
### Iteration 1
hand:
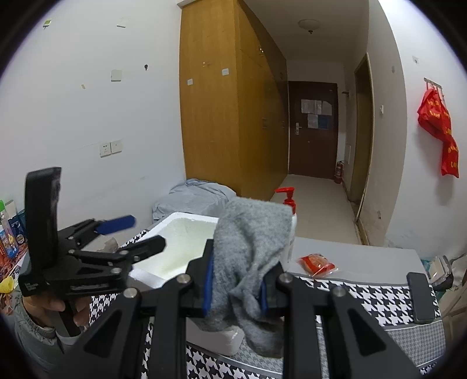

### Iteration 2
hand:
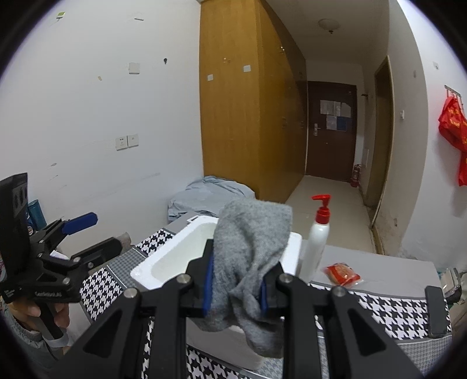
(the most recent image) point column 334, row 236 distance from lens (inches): 63.9
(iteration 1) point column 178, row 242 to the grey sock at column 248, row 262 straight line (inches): 10.3
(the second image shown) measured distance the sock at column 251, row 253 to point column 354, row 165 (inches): 148.9
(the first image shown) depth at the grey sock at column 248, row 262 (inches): 3.3
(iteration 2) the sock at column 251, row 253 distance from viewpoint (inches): 3.3
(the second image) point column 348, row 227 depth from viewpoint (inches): 68.4
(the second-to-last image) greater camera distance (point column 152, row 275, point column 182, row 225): point column 182, row 225
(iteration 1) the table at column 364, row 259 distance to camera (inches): 14.1
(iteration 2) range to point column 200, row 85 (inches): 53.2
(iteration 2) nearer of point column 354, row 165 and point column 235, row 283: point column 235, row 283
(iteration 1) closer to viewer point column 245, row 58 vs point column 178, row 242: point column 178, row 242
